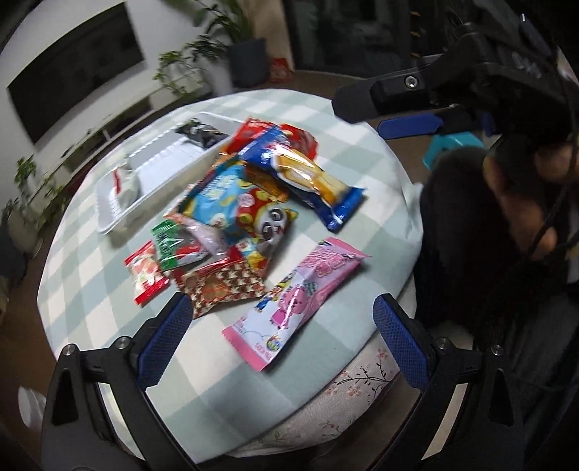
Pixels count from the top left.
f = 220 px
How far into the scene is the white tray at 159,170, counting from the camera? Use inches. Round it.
around 13 inches
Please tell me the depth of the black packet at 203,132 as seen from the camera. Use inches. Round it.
around 13 inches
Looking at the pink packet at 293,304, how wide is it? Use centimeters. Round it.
around 4 centimeters
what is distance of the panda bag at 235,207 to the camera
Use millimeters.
around 170 millimeters
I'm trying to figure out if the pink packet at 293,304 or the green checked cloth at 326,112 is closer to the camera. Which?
the pink packet
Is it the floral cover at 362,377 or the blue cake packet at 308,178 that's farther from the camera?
the blue cake packet
